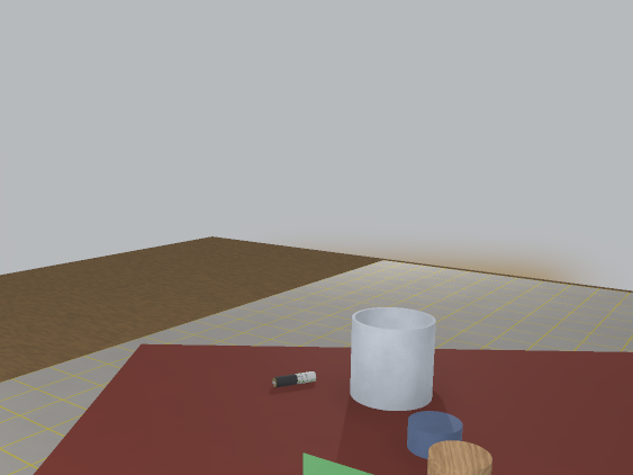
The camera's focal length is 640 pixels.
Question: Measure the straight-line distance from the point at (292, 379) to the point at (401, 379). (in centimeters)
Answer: approximately 11.6 centimetres

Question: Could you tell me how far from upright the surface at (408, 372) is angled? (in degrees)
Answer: approximately 0 deg

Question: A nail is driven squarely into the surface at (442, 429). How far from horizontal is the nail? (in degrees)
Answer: approximately 88 deg

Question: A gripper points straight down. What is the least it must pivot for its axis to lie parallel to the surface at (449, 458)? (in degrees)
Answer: approximately 90 deg

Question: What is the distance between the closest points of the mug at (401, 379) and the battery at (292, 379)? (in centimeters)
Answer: approximately 3.7 centimetres

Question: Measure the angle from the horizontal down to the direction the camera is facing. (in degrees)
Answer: approximately 9 deg

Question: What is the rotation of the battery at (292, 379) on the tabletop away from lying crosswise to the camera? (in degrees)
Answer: approximately 26 deg

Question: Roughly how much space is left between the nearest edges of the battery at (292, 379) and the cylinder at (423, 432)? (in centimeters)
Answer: approximately 14.2 centimetres

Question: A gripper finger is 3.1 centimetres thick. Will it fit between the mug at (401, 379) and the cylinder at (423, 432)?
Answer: yes

